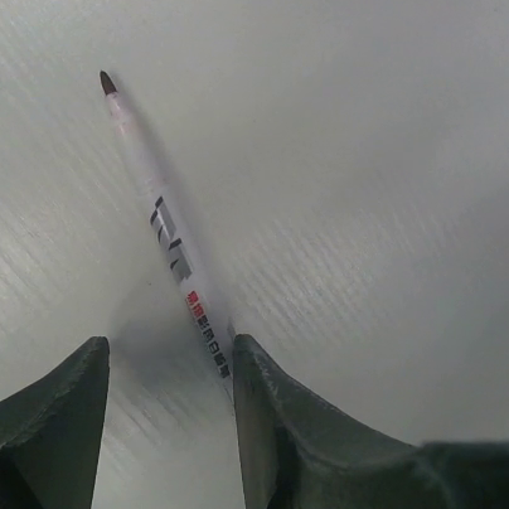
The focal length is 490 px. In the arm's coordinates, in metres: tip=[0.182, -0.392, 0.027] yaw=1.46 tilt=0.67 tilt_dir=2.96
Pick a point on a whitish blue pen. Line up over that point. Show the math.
Whitish blue pen: pixel (182, 252)
Where the gripper would land: (170, 336)
Error right in the image ~ 0.003 m
Error up in the image ~ 0.027 m
Image right, in the arm's axes = (cos(yaw), sin(yaw)) = (cos(1.46), sin(1.46)) = (0.111, 0.994)
Image up, in the arm's axes = (-sin(yaw), cos(yaw)) = (-0.994, 0.111)
Move = error right * image right + error up * image up = 0.003 * (0.111, 0.994) + 0.027 * (-0.994, 0.111) = (-0.027, 0.006) m
Goal = tip + move = (0.182, -0.392) + (-0.027, 0.006) = (0.155, -0.386) m
Length of the move = sqrt((-0.027)**2 + 0.006**2) = 0.028 m
Lined up already (within 0.02 m)? 0.028 >= 0.02, so no
